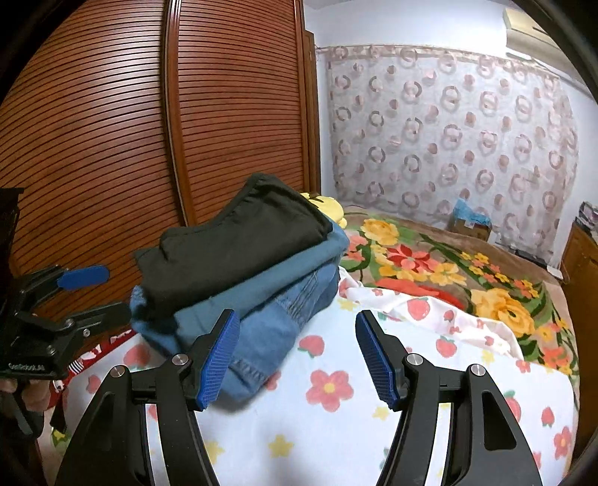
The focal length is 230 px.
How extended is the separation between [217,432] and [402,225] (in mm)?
1248

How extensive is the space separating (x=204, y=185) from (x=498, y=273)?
4.187 ft

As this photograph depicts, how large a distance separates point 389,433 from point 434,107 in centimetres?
187.2

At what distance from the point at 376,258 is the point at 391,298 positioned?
31.7 centimetres

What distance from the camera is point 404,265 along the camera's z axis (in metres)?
0.878

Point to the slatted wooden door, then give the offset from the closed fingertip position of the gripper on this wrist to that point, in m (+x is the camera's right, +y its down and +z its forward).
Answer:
[112, 131], offset (-0.525, -0.407, 0.322)

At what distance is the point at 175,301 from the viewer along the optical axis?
0.648 feet

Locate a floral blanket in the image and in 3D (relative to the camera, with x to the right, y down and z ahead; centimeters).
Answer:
[449, 269], at (63.8, 3.8, 83.6)

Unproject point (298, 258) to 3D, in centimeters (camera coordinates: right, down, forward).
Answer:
(0.4, -0.3, 26.2)

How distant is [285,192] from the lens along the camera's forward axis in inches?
12.18

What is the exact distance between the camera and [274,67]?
0.803m

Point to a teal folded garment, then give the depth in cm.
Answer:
[262, 284], 22.6 cm

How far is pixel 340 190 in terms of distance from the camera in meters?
1.974

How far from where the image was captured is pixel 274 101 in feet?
2.904

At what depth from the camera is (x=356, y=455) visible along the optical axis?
16.6 cm

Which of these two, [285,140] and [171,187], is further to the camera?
[285,140]

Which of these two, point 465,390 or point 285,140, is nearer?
point 465,390

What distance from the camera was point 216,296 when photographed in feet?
0.684

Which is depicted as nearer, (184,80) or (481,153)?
(184,80)

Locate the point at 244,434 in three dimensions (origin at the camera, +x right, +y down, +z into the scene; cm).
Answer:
(-5.1, 17.8, 19.1)
